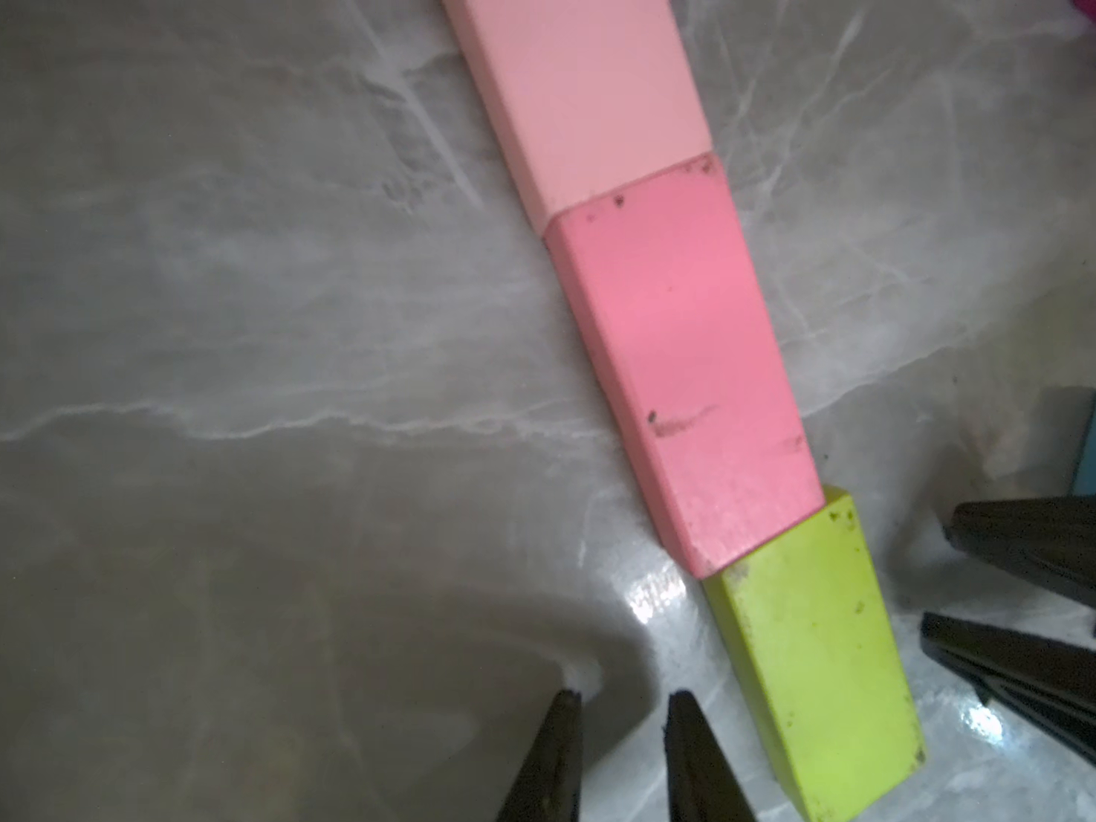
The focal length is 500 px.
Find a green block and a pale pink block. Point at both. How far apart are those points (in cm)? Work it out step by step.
Green block: pixel (796, 599), depth ≈ 9.3 cm
Pale pink block: pixel (647, 249), depth ≈ 7.8 cm
Gap across the image ≈ 6.2 cm
Depth gap = 9.3 - 7.8 = 1.5 cm
Straight-line distance = sqrt(gap across the image^2 + depth gap^2) = sqrt(6.2^2 + 1.5^2) = 6.4 cm
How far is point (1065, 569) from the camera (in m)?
0.11
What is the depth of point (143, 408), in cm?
7.4
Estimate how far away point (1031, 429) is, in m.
0.12
